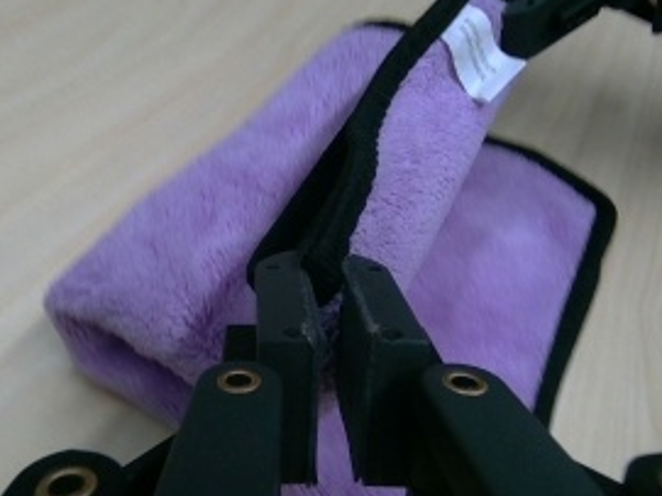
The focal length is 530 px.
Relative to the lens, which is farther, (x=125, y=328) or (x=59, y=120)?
(x=59, y=120)

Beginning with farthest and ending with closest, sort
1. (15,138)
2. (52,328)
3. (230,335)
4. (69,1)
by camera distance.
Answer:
1. (69,1)
2. (15,138)
3. (52,328)
4. (230,335)

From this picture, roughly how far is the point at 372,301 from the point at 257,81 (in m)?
0.214

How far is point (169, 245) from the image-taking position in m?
0.149

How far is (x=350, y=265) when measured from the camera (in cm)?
10.8

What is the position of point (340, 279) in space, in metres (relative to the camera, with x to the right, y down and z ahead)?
(0.002, 0.007, 0.110)

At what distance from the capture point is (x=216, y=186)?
16.5 cm

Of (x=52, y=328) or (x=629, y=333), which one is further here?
(x=629, y=333)

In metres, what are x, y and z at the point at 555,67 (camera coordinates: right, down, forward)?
(0.147, -0.119, 0.370)

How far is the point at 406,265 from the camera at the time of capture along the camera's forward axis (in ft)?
0.509

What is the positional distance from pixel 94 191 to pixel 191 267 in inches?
3.54

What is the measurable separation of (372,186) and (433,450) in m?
0.087

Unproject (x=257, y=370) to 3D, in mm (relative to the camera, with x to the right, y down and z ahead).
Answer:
(-10, 17, 74)

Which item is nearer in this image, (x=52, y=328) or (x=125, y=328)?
(x=125, y=328)

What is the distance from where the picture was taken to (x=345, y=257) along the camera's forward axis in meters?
0.115

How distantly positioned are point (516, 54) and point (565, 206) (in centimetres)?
10.0

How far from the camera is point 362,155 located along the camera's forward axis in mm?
139

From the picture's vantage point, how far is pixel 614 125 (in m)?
0.343

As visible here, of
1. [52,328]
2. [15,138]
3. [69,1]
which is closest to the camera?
[52,328]

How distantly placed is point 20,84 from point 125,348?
0.495 ft

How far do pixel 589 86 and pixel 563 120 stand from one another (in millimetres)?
54

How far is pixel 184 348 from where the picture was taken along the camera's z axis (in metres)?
0.124

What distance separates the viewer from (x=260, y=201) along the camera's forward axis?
162 mm
